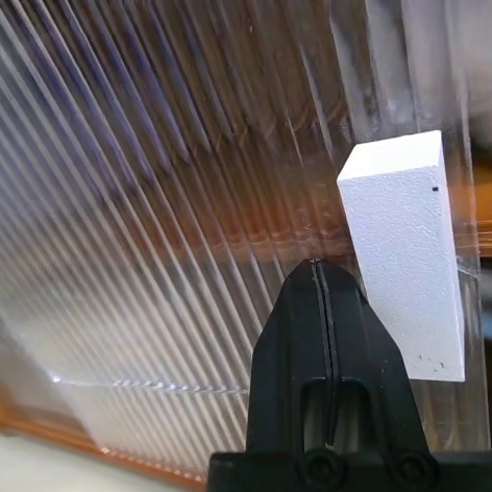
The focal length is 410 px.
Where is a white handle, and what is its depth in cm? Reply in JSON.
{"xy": [403, 251], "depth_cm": 8.1}
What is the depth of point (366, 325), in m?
0.078
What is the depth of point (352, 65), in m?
0.090
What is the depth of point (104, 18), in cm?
11.5
